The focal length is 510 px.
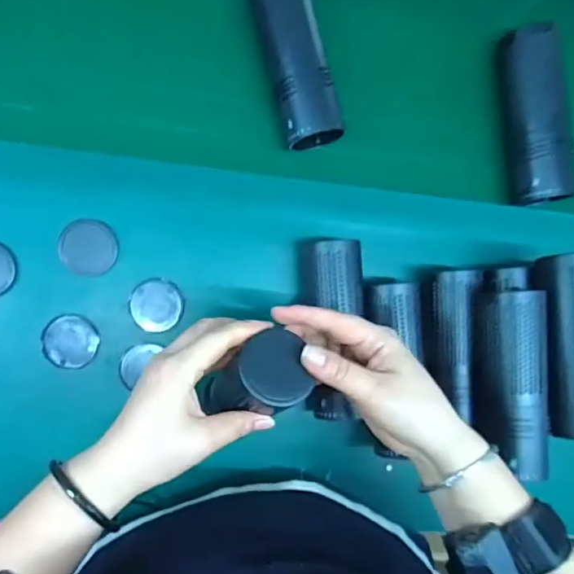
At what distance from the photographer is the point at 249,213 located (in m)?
0.552

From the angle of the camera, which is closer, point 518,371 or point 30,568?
point 30,568

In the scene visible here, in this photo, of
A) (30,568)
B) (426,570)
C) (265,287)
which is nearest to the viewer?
(30,568)

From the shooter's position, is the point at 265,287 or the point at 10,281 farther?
the point at 265,287

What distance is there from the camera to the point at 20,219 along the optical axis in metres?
0.463

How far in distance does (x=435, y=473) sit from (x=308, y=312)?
142 millimetres

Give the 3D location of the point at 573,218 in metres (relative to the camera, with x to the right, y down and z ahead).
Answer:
(0.304, -0.071, 0.568)

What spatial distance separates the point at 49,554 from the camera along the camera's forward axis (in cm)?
27.4

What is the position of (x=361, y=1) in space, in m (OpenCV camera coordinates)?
(0.095, -0.368, 0.705)

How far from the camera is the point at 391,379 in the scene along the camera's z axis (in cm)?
33.9

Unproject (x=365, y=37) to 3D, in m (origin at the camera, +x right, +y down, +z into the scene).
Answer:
(0.101, -0.323, 0.704)

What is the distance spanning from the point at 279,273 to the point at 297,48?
20.9cm

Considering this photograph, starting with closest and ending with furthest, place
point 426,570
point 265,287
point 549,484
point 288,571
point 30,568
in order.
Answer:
1. point 30,568
2. point 288,571
3. point 426,570
4. point 265,287
5. point 549,484

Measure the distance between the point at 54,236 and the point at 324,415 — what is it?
0.983 feet

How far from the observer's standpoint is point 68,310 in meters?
0.467

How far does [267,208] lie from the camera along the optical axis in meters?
0.554

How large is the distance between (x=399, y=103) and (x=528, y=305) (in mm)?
361

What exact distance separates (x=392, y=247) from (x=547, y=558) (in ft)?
1.026

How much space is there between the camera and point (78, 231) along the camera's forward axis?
0.465 metres

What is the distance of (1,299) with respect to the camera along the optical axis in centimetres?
45.5

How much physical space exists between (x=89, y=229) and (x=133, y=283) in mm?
62

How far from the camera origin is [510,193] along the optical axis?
0.550 metres

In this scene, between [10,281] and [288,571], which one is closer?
[288,571]
